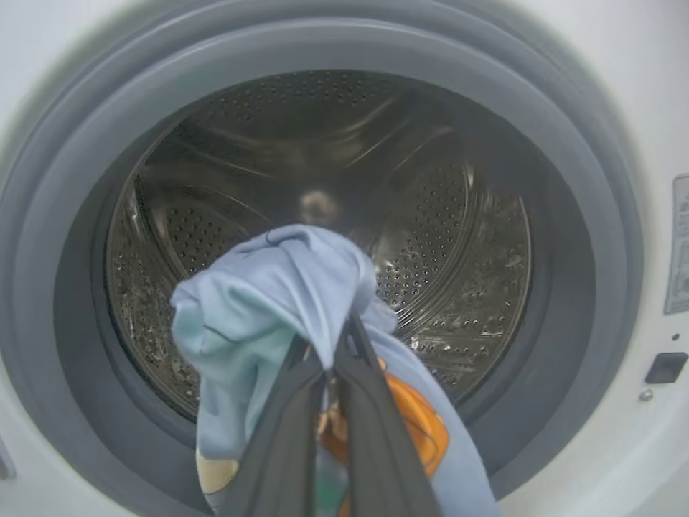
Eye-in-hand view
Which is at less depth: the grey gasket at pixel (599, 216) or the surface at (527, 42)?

the surface at (527, 42)

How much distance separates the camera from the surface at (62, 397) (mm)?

about 185 mm

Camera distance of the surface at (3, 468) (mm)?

about 182 mm

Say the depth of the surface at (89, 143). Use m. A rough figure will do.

about 0.13 m

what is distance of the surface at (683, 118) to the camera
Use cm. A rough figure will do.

about 16 cm

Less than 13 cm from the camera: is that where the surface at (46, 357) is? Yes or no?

no

